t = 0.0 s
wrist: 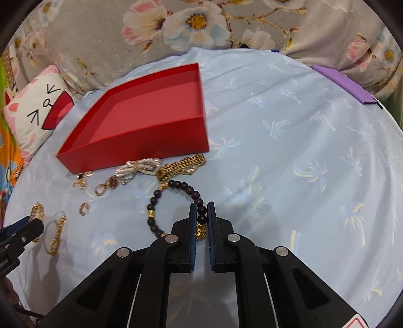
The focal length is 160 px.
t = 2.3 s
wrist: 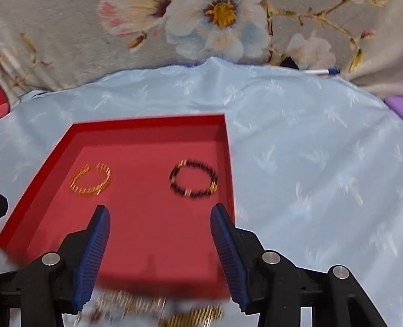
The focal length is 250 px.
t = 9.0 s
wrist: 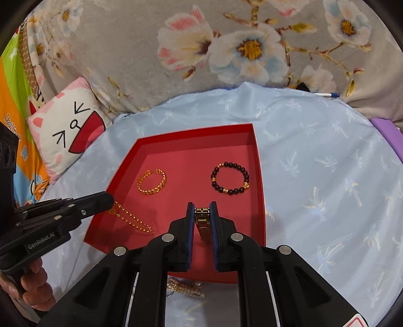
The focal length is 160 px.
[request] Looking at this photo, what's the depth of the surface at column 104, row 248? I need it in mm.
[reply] 197 millimeters
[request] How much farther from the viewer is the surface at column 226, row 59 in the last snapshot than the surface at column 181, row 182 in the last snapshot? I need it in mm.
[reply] 83 millimeters
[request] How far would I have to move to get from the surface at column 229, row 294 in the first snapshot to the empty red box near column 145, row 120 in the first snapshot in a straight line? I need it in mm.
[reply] 269 millimeters
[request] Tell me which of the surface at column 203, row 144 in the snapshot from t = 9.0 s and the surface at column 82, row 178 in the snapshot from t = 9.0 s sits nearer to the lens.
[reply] the surface at column 203, row 144 in the snapshot from t = 9.0 s
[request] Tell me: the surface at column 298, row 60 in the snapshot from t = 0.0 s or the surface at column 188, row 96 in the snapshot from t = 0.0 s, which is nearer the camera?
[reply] the surface at column 188, row 96 in the snapshot from t = 0.0 s
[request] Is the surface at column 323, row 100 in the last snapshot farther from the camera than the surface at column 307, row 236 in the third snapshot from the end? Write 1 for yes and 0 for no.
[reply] 1
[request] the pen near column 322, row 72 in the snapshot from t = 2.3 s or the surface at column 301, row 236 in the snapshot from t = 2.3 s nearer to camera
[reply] the surface at column 301, row 236 in the snapshot from t = 2.3 s
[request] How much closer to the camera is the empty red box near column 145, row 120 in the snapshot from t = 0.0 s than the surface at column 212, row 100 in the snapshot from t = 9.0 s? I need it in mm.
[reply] 152 millimeters
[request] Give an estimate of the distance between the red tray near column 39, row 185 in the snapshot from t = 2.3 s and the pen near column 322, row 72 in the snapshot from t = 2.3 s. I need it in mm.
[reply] 603 millimeters
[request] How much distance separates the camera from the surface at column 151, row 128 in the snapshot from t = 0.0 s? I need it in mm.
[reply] 153 millimeters
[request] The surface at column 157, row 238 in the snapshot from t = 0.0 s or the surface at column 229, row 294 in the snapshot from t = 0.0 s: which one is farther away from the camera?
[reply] the surface at column 157, row 238 in the snapshot from t = 0.0 s
